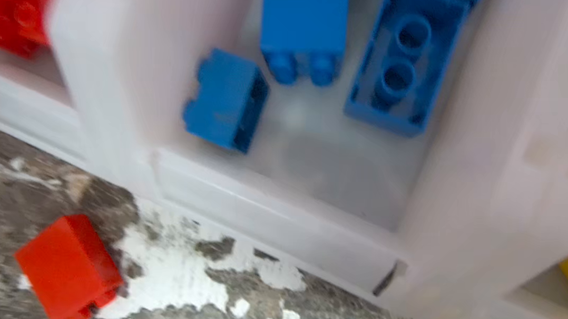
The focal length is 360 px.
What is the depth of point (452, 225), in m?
0.100
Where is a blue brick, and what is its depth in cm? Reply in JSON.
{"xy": [223, 112], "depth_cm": 13.4}
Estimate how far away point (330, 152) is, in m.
0.162
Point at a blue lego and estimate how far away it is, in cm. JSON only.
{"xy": [304, 29], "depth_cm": 13.0}
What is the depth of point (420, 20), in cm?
13.5
